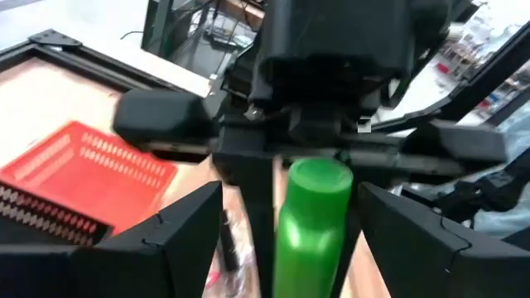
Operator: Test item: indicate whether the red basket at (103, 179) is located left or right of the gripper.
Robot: left
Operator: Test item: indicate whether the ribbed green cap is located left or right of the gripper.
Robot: right
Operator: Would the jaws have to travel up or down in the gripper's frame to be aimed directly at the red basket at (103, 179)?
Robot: down
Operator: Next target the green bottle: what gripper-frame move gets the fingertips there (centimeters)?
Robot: 0.6 centimeters right, 0.8 centimeters down, 1.5 centimeters back
